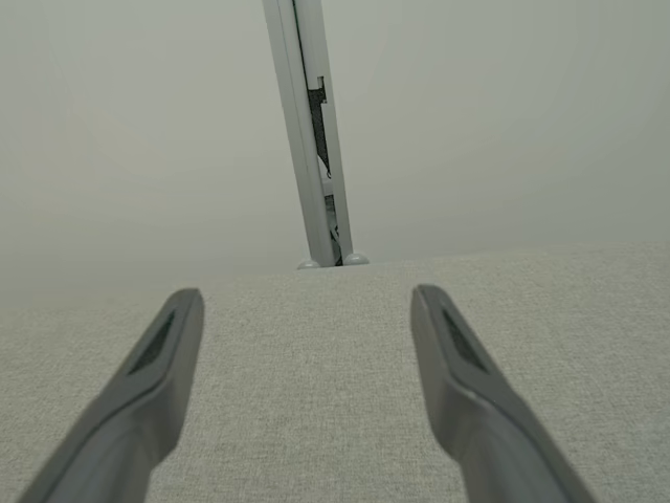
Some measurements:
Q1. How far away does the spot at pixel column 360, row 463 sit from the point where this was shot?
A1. Roughly 26.5 centimeters.

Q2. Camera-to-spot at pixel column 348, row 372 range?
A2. Depth: 33.0 centimeters.

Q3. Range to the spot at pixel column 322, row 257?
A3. 78.0 centimeters from the camera.

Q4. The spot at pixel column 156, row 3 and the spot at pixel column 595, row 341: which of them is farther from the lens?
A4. Looks like the spot at pixel column 156, row 3.

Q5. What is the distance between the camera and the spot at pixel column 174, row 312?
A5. The camera is 9.7 centimeters from the spot at pixel column 174, row 312.

